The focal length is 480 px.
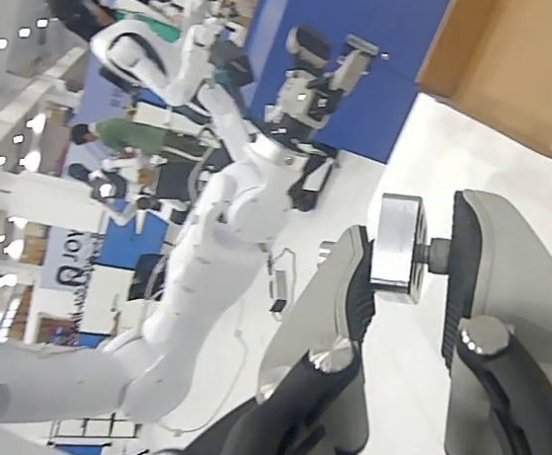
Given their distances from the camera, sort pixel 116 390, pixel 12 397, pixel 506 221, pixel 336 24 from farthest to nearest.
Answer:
1. pixel 336 24
2. pixel 116 390
3. pixel 12 397
4. pixel 506 221

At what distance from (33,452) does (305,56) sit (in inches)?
20.19

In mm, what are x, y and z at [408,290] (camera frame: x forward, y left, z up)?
(114, -34, -16)

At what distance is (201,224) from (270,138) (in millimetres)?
150

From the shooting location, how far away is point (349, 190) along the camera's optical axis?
297.0 cm

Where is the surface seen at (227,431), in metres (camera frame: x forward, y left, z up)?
(0.085, 0.008, -0.035)

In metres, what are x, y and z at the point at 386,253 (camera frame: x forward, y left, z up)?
(0.117, -0.029, -0.006)

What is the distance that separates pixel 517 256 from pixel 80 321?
16.590 feet

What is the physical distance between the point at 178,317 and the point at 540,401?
0.692m

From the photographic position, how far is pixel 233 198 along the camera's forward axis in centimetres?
66.9

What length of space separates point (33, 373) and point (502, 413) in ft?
2.095

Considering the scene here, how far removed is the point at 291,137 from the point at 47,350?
407mm

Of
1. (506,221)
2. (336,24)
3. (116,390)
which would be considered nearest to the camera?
(506,221)

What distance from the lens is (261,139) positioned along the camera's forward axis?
2.102 ft

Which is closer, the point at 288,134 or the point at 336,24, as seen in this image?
the point at 288,134

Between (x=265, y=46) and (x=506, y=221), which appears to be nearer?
(x=506, y=221)

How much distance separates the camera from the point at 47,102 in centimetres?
637.4

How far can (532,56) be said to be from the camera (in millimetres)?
530

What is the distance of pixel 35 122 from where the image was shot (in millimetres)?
6230

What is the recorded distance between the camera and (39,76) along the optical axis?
6668 millimetres

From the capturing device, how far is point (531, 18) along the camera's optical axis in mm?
548

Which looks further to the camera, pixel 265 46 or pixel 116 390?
pixel 265 46

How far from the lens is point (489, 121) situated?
21.28 inches
